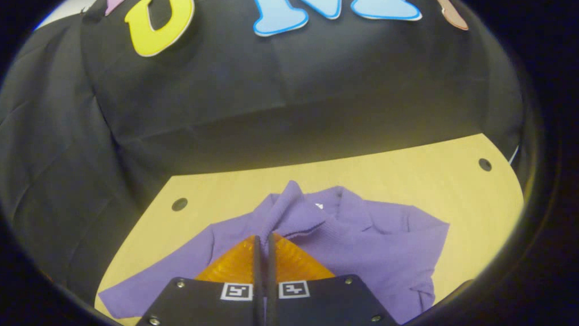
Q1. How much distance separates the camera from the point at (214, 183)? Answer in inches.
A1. The depth is 19.0 in.

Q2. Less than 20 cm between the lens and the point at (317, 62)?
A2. no

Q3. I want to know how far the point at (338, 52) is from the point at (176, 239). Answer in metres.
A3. Roughly 0.587 m.

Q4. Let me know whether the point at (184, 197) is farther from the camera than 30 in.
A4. no

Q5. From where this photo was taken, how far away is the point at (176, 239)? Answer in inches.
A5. Close to 12.8 in.

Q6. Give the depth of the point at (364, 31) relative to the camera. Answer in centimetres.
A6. Roughly 26.0 cm from the viewpoint.

